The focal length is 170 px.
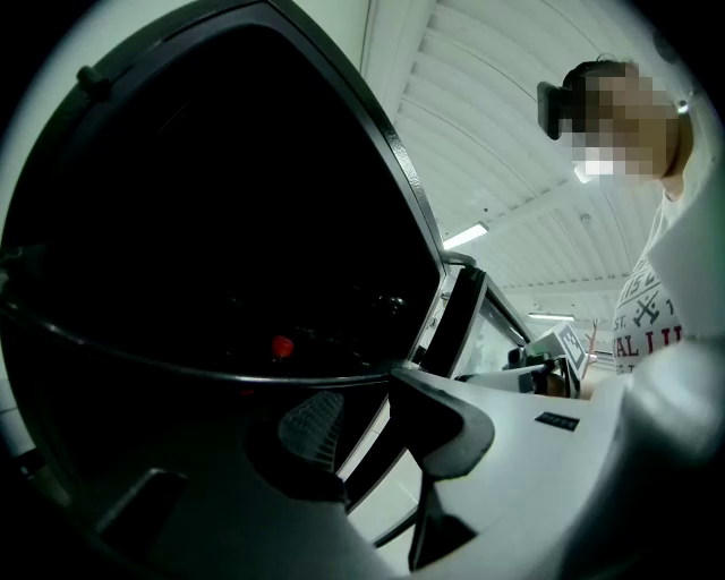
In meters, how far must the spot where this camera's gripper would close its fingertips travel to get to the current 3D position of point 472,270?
0.21

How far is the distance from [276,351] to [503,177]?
238.5 cm

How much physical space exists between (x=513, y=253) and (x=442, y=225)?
1318 millimetres

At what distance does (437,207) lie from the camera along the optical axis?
2405mm

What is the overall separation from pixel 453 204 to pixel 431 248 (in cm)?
259.9

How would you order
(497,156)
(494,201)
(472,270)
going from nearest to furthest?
1. (472,270)
2. (497,156)
3. (494,201)

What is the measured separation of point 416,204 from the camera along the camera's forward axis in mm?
145

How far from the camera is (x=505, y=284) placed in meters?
3.22

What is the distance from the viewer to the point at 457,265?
252 millimetres

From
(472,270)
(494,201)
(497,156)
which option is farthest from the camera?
(494,201)

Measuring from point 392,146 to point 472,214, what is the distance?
2.74 metres

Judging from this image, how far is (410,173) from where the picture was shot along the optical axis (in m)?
0.13

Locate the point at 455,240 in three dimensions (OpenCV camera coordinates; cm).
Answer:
(141.0, -73.8, 239.8)

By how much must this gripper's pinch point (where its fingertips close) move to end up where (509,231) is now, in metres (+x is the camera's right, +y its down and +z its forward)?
(2.097, -0.882, 1.869)

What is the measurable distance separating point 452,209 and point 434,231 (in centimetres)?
266.2

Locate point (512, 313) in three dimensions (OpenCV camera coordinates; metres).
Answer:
(0.282, 0.047, 0.264)

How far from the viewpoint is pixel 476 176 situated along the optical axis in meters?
1.56

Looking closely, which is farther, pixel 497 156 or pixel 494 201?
pixel 494 201

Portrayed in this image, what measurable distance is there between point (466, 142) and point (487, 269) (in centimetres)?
267.3

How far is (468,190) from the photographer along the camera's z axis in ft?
5.94

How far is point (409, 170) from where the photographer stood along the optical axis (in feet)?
0.41

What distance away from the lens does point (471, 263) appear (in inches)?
9.12

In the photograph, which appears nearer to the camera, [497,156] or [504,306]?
[504,306]

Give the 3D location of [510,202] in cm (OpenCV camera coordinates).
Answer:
(177.8, -105.4, 157.3)
